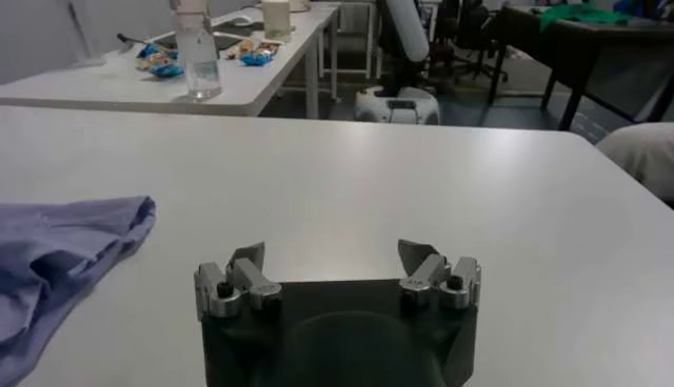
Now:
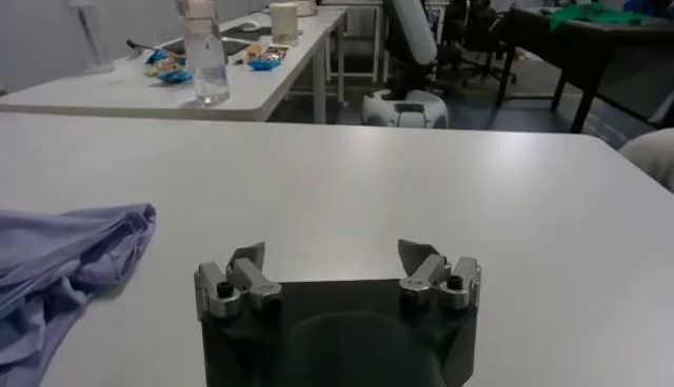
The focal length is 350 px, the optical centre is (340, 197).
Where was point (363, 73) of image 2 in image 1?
[357, 69]
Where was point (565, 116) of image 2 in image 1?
[554, 114]
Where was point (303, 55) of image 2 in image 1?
[296, 51]
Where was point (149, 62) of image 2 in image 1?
[140, 56]
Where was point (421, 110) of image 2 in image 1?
[413, 107]
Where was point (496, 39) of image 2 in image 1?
[488, 37]
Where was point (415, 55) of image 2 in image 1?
[407, 52]
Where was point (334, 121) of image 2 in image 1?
[327, 117]
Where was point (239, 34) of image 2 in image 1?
[231, 29]
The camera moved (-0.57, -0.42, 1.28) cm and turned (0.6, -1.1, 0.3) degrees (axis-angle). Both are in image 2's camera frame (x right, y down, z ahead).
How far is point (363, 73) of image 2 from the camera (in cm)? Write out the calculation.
Match in image 1: (357, 69)
Lens distortion: small
Without the rotation = (357, 69) rotated by (-0.6, 1.1, -0.3) degrees = (363, 73)
Shift in x = 363 - 363 = 0 px, too small to triangulate
Estimated depth ≈ 365.5 cm
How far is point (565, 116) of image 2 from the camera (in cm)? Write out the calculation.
Match in image 1: (554, 114)
Lens distortion: small
Without the rotation = (554, 114) rotated by (-0.6, 1.1, -0.3) degrees = (562, 116)
Shift in x = 562 - 565 = -3 px, too small to triangulate
Estimated depth ≈ 279.1 cm
